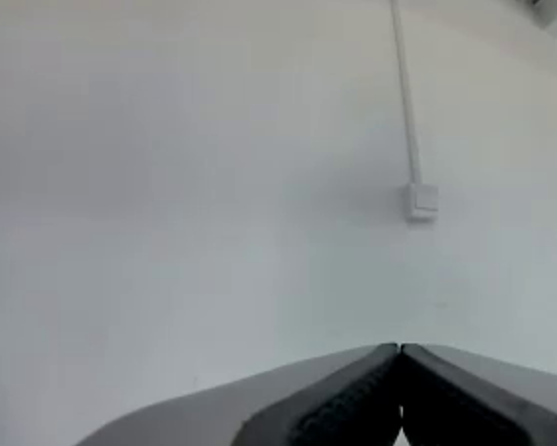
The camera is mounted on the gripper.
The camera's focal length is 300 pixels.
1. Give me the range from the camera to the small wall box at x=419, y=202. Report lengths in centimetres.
Maybe 60.6 centimetres.
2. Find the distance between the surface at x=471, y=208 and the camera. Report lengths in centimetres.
I'd say 66.2 centimetres.
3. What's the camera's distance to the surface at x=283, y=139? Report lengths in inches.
25.7 inches.
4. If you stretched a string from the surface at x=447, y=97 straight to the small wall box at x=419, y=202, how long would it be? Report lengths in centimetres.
About 38.7 centimetres apart.
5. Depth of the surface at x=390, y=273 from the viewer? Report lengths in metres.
Depth: 0.615 metres.
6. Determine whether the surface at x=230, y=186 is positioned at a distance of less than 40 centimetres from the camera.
Nope.
